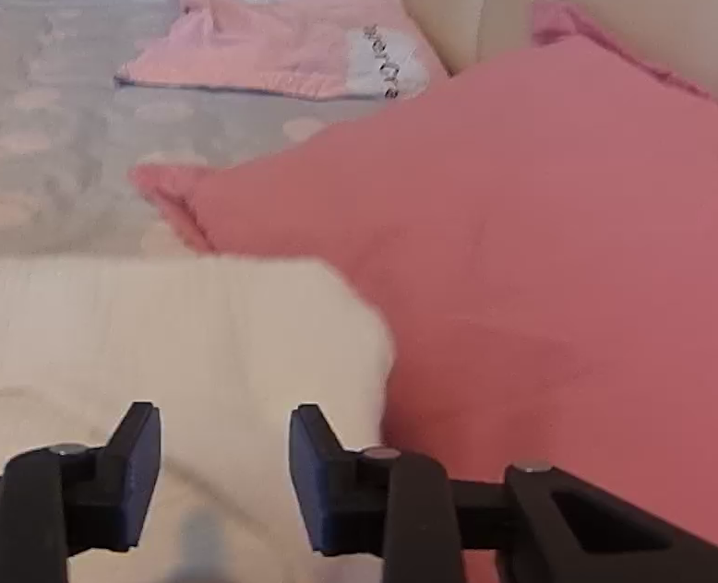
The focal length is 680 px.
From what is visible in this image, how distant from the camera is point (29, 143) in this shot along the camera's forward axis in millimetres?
686

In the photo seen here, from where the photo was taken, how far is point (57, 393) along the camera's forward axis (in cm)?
20.1

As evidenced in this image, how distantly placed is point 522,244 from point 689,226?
0.297 feet

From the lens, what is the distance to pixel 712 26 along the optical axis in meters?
0.470

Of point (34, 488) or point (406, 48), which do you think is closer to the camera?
point (34, 488)

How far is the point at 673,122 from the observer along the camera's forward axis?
0.399m

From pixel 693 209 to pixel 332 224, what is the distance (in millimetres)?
232

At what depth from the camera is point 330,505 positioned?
92 millimetres

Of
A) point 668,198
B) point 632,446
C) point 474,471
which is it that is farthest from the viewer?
point 668,198

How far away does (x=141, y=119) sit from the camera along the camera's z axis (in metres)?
0.762

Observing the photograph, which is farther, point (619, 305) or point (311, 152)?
point (311, 152)

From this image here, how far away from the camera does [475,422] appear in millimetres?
312

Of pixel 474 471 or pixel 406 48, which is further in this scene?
pixel 406 48

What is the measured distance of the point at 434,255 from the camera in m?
0.384

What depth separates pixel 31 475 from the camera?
0.079 meters

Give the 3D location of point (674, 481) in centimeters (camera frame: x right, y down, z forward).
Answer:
(12.6, 7.4, 24.5)

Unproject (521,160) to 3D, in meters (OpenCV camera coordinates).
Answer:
(0.101, -0.078, 0.410)

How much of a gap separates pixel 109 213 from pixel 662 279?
1.533 ft

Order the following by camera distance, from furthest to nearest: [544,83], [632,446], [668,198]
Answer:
[544,83]
[668,198]
[632,446]

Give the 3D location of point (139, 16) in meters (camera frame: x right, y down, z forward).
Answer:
(-0.382, -0.498, 1.132)

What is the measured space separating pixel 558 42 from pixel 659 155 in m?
0.260
